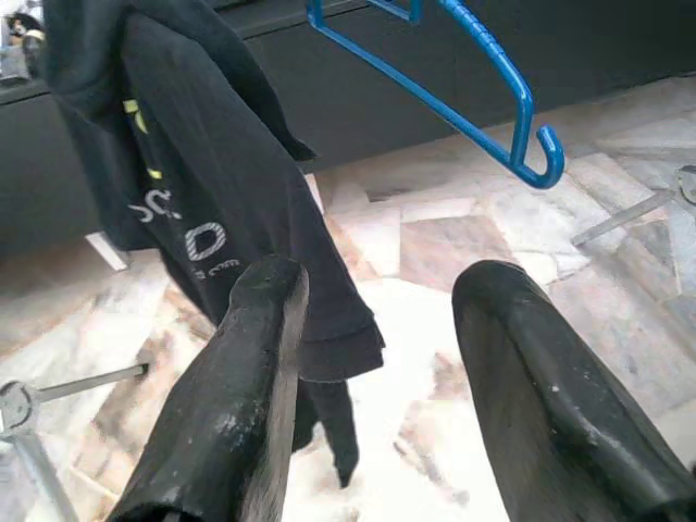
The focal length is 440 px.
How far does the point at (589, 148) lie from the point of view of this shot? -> 120.4 cm
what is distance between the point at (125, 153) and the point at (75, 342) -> 90.0 cm
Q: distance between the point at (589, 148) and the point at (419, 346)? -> 78.5 cm
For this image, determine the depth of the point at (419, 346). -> 88.5 cm
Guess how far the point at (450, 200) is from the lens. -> 116.6 cm
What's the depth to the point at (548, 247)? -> 99.9 cm
